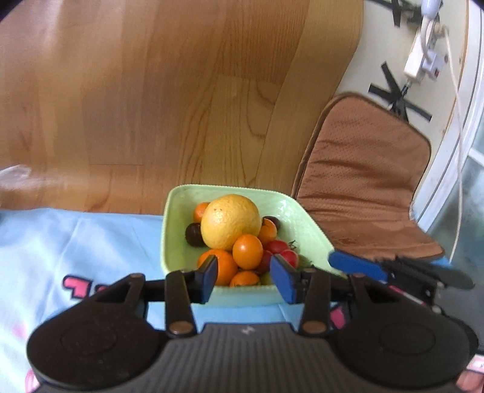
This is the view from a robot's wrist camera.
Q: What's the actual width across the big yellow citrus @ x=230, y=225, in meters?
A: 0.044 meters
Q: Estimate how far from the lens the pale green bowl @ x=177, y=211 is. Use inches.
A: 10.0 inches
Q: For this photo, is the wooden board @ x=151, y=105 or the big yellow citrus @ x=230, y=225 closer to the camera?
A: the big yellow citrus
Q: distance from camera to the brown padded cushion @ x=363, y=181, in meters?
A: 0.389 meters
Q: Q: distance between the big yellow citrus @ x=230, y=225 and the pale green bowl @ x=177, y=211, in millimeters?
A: 81 millimeters
